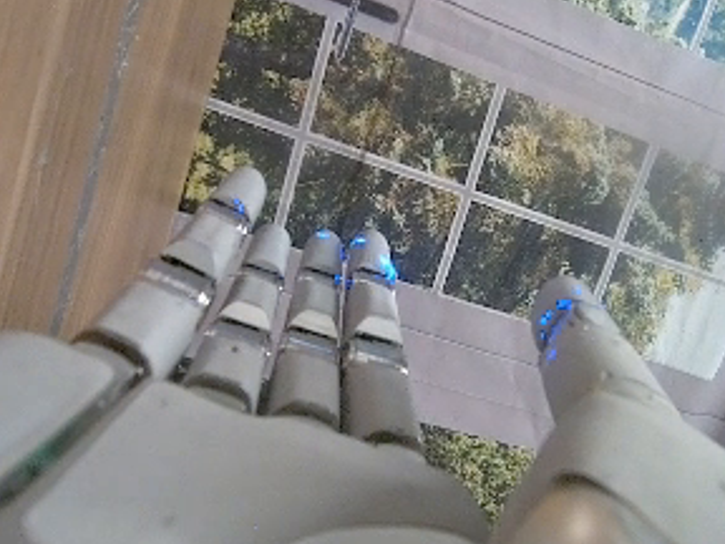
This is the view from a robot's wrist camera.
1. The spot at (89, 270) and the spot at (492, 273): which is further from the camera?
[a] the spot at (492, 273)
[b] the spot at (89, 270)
a
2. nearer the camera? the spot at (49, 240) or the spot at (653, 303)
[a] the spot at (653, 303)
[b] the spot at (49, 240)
b
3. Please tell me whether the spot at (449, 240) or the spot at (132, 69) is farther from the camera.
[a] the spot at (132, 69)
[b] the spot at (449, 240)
b
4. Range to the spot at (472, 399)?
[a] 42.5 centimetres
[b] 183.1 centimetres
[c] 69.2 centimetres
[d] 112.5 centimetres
c
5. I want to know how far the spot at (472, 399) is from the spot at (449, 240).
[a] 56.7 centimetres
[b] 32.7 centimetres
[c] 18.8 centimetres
c
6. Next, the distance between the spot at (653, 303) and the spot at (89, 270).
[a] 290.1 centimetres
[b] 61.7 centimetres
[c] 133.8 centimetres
b
